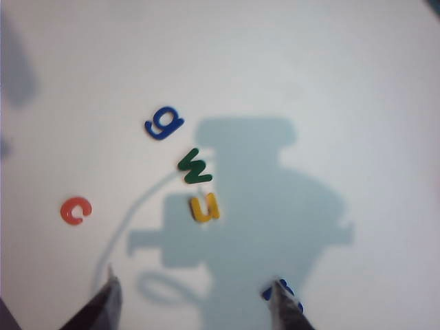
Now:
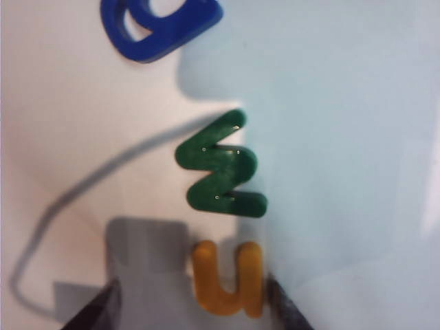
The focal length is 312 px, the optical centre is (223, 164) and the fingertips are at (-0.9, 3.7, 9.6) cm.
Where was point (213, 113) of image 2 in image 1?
[187, 151]
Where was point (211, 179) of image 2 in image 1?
[191, 172]
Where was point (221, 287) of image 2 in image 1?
[202, 213]
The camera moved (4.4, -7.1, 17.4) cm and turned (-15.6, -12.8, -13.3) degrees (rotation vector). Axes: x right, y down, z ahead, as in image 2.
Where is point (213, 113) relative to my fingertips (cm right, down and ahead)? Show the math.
In image 1: (187, 151)
Lens distortion: small
Corrected for the turn = (187, 151) rotated by (15.6, 12.8, 13.3) degrees = (271, 63)
Disparity in x = 271 − 213 = 58 px
Pixels from centre = 271 − 223 = 48 px
Depth = (focal length × move right − pixels from centre × move ahead) ÷ disparity = (312 × 4.4 − 48 × 17.4) ÷ 58 = (1372.8 − 835.2) ÷ 58 = 537.6 ÷ 58 = 9.3 cm
Right of the camera = (x − centre x) × depth ÷ focal length = (213 − 223) × 9.3 ÷ 312 = -0.3 cm
Down from the camera = (y − centre y) × depth ÷ focal length = (113 − 164) × 9.3 ÷ 312 = -1.5 cm
From the fingertips = (right, down, depth) − fingertips = (-0.3, -1.5, 9.3) − (-0.9, 3.7, 9.6) = (0.6, -5.2, -0.3) cm
Would the fingertips close on that exact spot? no
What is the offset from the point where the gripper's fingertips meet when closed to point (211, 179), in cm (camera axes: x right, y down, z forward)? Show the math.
In image 1: (191, 172)
Lens distortion: small
Corrected for the turn = (191, 172) rotated by (15.6, 12.8, 13.3) degrees = (270, 86)
Disparity in y = 86 − 179 = -93 px
Pixels from centre = 86 − 164 = -78 px
Depth = (focal length × move down − pixels from centre × move ahead) ÷ disparity = (312 × (-7.1) − (-78) × 17.4) ÷ (-93) = (-2215.2 − (-1357.2)) ÷ (-93) = -858 ÷ (-93) = 9.2 cm
Right of the camera = (x − centre x) × depth ÷ focal length = (211 − 223) × 9.2 ÷ 312 = -0.4 cm
Down from the camera = (y − centre y) × depth ÷ focal length = (179 − 164) × 9.2 ÷ 312 = 0.4 cm
From the fingertips = (right, down, depth) − fingertips = (-0.4, 0.4, 9.2) − (-0.9, 3.7, 9.6) = (0.5, -3.3, -0.4) cm
Would the fingertips close on that exact spot? no
